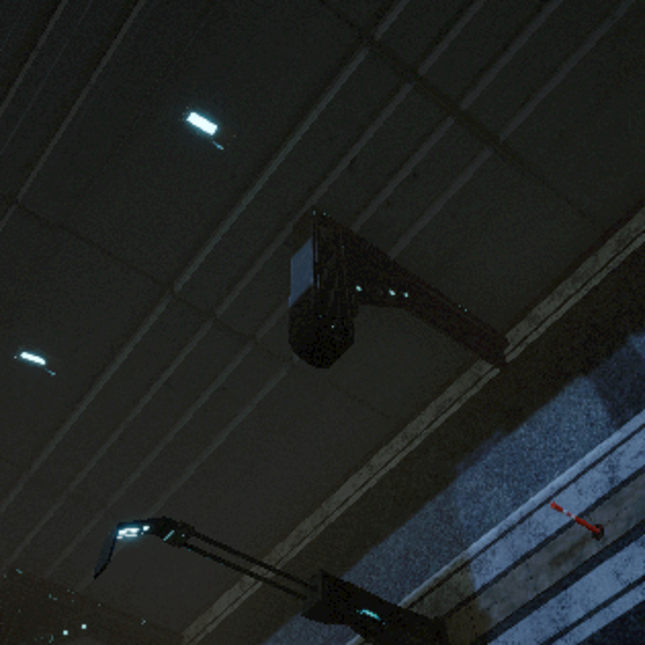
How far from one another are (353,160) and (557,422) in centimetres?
559

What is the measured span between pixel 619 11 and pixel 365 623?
34.0 ft

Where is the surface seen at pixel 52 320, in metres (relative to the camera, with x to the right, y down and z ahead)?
(-5.31, -0.13, 13.13)

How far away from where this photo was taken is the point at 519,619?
1013 centimetres

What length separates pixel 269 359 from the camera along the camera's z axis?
44.6 ft

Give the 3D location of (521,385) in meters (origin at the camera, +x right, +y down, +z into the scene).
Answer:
(3.69, 1.09, 12.33)

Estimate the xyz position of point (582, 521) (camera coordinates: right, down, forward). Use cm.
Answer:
(360, 266, 943)

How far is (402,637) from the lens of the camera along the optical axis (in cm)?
1063

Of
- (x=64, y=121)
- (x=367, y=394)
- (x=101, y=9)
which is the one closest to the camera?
(x=101, y=9)

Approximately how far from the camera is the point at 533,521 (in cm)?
1067

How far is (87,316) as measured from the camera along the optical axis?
43.0 feet

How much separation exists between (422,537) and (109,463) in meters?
7.05

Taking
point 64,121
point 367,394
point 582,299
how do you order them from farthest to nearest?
point 367,394 → point 582,299 → point 64,121

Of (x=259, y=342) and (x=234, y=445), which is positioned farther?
(x=234, y=445)

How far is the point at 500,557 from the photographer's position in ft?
35.8

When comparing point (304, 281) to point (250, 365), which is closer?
point (304, 281)

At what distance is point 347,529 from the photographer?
14.8 meters

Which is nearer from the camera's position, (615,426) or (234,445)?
(615,426)

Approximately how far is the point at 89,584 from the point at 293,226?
37.2 feet

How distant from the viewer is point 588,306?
11.8 metres

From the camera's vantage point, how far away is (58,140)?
10747mm

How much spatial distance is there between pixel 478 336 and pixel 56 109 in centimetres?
866

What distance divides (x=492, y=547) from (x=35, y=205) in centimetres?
963
